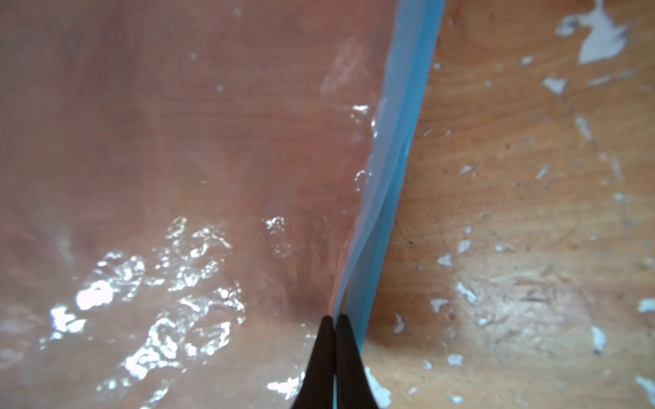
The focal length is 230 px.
Operator: Determine whether point <486, 27> is positioned farther from the camera than point <235, 334>.
Robot: No.
Operator: What depth does the camera see point <352, 114> at? Reply in plain English.
Robot: 3.5 in from the camera.
Operator: Compute the depth difference, point <250, 374> minus point <426, 288>. Reply in plain English.
Robot: Point <250, 374> is farther by 1.2 in.
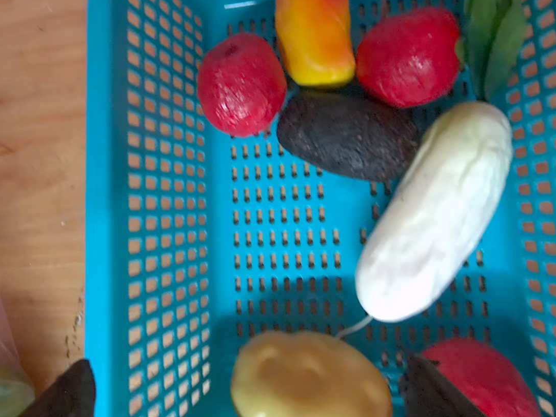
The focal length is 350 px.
Operator: Determine whether point <51, 80> is positioned farther from the camera than point <461, 59>.
Robot: Yes.
Operator: What depth does the camera see point <378, 282> at? Reply in plain English.
Robot: 8.2 in from the camera.
Operator: Compute the depth difference, point <407, 209> minus point <102, 251>. Reply in plain English.
Robot: Point <407, 209> is farther by 1.8 in.
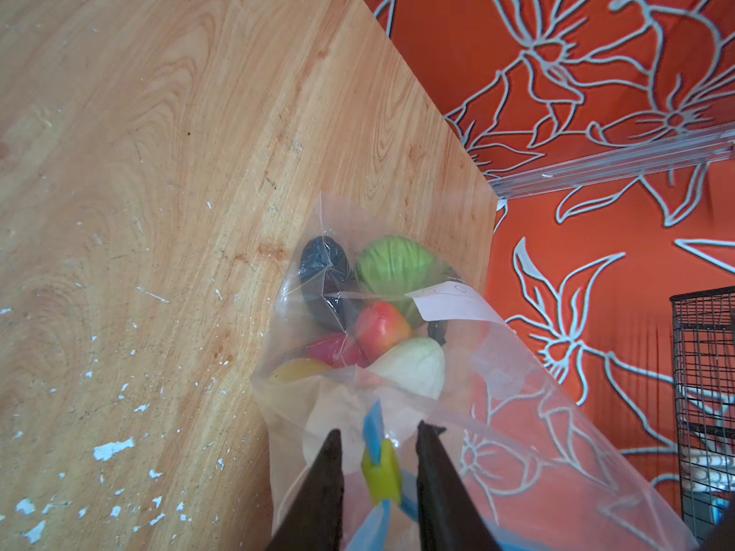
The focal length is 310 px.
Operator: Determine whether point <135, 171> is positioned farther from the camera than point <325, 216>.
Robot: No.
Operator: What depth does the camera see point <91, 240> at? Reply in plain English.
Robot: 8.1 in from the camera.
Operator: Compute the depth difference, point <449, 33> minus point <172, 169>. Reply in plain English.
Robot: Point <449, 33> is farther by 7.9 in.
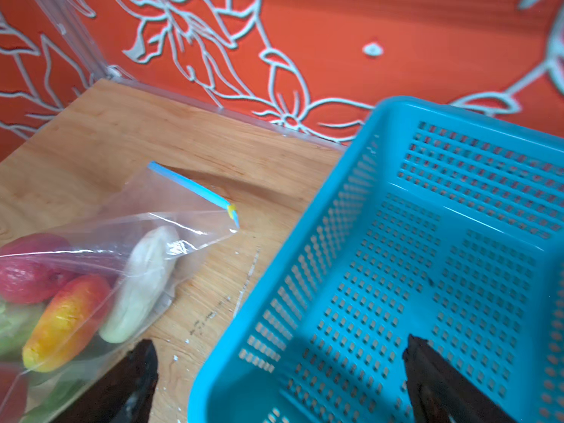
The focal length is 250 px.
Operator: Determine whether point <543, 394> is positioned farther from the camera than point <142, 167>.
Robot: No.
Operator: What depth does the camera see point <227, 24> at? Reply in plain English.
Robot: 14.2 in from the camera.
